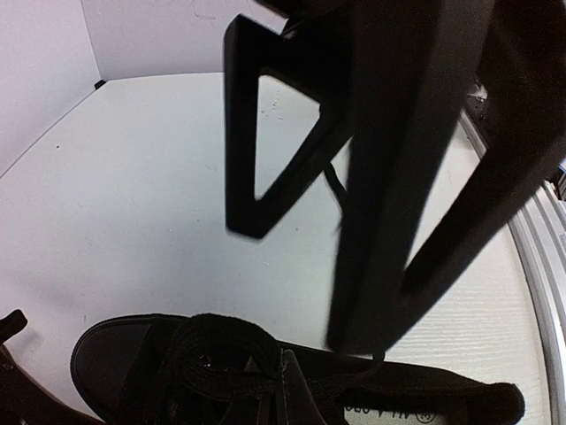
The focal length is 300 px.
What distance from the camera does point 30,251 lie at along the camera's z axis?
0.25m

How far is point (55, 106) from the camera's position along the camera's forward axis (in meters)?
0.49

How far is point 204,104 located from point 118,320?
36.0 centimetres

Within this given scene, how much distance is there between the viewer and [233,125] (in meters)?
0.10

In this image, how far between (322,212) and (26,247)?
1.049ft

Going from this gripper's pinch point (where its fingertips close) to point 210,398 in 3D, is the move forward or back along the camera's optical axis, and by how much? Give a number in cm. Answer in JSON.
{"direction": "forward", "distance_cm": 2.9}

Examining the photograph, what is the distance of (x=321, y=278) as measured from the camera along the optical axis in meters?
0.22

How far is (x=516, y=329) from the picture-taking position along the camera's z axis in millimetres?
173

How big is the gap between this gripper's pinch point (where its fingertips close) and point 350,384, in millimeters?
55

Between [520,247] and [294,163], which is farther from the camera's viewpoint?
[520,247]

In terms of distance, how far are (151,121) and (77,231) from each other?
0.701 ft

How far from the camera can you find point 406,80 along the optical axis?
3.3 centimetres

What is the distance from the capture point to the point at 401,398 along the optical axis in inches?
4.93

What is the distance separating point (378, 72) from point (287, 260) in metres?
0.21

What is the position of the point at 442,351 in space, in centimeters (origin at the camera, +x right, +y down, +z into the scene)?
(11.8, 10.1, 17.4)

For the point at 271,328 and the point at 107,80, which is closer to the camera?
the point at 271,328

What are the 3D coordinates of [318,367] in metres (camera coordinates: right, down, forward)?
(0.023, 0.084, 0.142)

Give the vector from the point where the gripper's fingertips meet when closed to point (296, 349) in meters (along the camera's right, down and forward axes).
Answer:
(0.012, 0.027, 0.061)

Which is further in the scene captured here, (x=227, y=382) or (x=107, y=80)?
(x=107, y=80)

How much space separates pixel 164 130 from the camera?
0.39 meters

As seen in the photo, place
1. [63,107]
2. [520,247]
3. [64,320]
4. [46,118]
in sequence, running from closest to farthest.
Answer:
[64,320] < [520,247] < [46,118] < [63,107]

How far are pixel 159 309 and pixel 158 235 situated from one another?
2.98 inches

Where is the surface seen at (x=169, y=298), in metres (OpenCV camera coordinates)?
(-0.082, 0.071, 0.216)

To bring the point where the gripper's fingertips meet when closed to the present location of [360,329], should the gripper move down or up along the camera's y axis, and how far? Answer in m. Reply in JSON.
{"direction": "up", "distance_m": 0.029}

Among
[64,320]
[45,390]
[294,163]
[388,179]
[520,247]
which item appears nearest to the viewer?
[388,179]

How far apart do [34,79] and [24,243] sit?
0.38 metres

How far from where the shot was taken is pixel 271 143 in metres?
0.35
